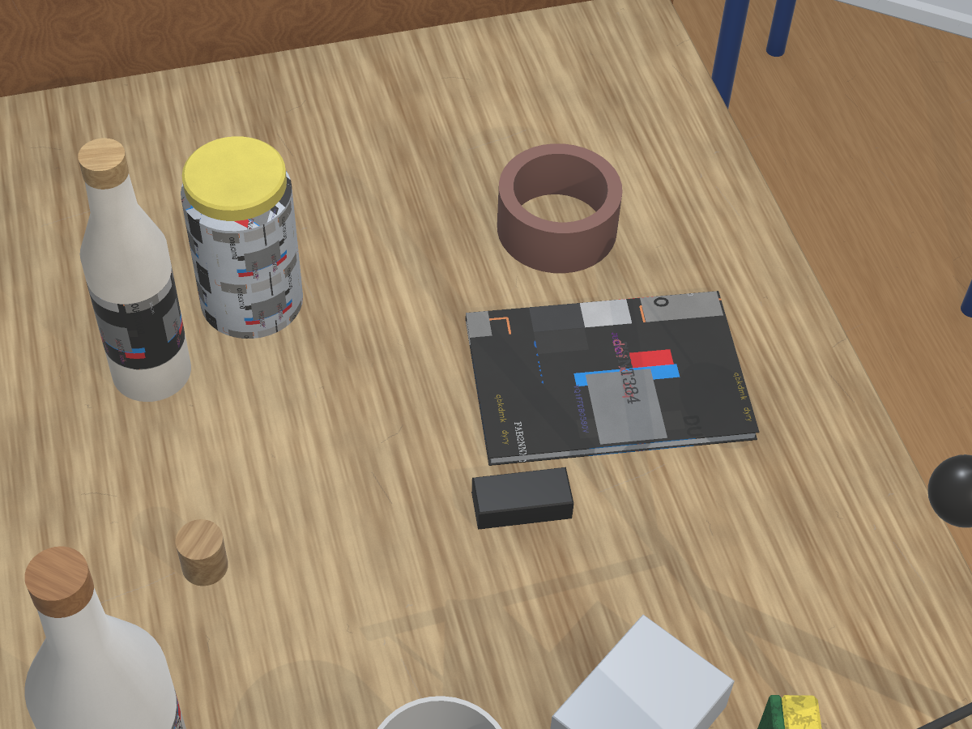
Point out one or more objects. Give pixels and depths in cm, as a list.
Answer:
- cylinder (202, 552): 108.2 cm
- bottle (130, 281): 109.3 cm

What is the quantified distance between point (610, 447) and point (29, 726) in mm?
449

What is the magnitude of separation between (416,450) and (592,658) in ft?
0.685

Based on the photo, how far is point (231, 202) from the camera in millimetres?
1125

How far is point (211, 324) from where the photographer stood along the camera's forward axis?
4.058ft

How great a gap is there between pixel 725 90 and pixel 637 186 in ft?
2.176

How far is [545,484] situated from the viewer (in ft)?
3.733

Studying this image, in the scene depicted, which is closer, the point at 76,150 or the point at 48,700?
the point at 48,700

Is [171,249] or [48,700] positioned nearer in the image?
[48,700]

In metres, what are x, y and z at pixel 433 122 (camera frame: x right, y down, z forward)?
(-0.046, -0.211, 1.391)

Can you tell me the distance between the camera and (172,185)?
1.338m

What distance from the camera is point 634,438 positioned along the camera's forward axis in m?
1.179

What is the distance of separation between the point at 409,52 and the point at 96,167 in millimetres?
481

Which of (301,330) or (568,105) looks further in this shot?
(568,105)

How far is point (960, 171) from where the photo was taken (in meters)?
2.244

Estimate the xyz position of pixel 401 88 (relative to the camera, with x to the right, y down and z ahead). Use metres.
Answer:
(-0.075, -0.245, 1.417)

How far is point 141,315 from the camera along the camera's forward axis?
112.3 centimetres

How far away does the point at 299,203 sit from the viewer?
132.9cm
